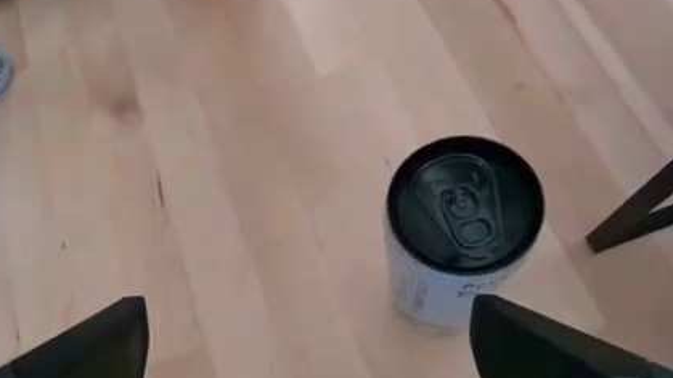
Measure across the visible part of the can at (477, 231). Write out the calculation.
Real span ~ 5.2 cm
Edges: (386, 231), (538, 231)
Span in the image = 538 - 386 = 152 px
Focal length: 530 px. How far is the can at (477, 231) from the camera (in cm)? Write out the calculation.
Depth = focal length * real span / span in the image = 530 * 5.2 / 152 = 18.1 cm
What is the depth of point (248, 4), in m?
0.437
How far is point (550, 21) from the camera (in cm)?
36.8
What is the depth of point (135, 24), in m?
0.460
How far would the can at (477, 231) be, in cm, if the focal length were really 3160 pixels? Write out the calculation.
Depth = focal length * real span / span in the image = 3160 * 5.2 / 152 = 108.1 cm
